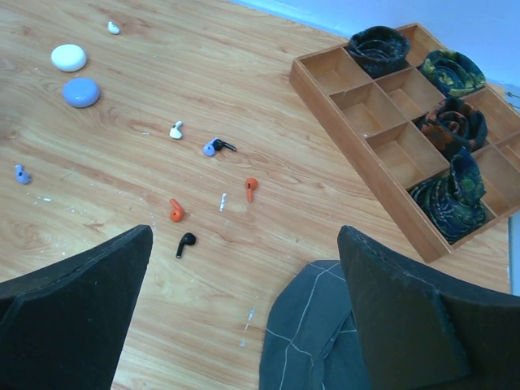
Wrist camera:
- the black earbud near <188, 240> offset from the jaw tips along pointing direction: 4.8 inches
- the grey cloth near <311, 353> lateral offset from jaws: 2.3 inches right
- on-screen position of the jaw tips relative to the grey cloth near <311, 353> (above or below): above
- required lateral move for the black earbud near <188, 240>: left
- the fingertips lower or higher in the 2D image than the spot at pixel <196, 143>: lower
